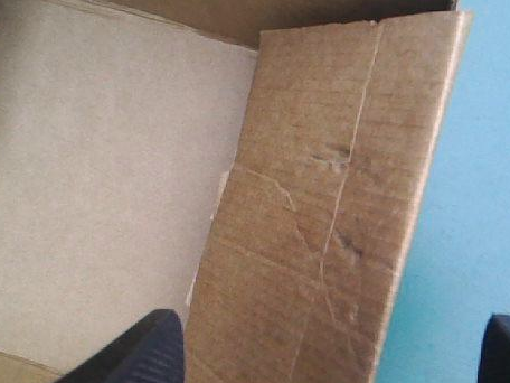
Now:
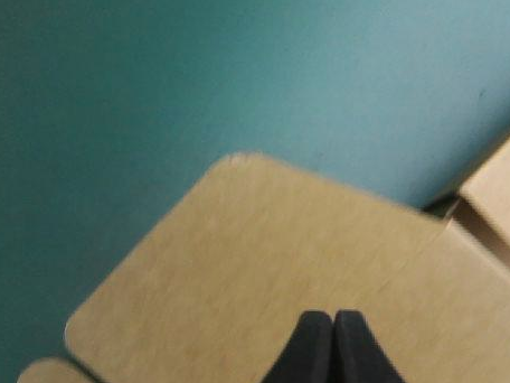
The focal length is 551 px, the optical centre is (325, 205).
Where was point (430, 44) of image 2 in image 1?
out of view
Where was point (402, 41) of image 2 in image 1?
[485, 125]
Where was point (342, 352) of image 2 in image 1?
on the gripper
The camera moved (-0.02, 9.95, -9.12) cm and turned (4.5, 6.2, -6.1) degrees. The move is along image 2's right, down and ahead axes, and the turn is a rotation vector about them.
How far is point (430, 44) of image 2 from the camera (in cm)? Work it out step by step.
In image 1: out of view, so can't triangulate
Estimated depth ~ 37.5 cm
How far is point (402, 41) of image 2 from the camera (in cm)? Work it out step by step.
In image 1: (485, 125)
Lens distortion: small
With the camera's turn undone = (485, 125) rotated by (-4.5, -6.2, 6.1) degrees = (426, 184)
Shift in y = 184 - 41 = 143 px
Pixels from centre = 184 - 205 = -21 px
Depth = (focal length * move down - pixels from centre * move ahead) / shift = (551 * 9.95 - (-21) * (-9.12)) / 143 = (5482.45 - 191.52) / 143 = 5290.93 / 143 = 37.0 cm
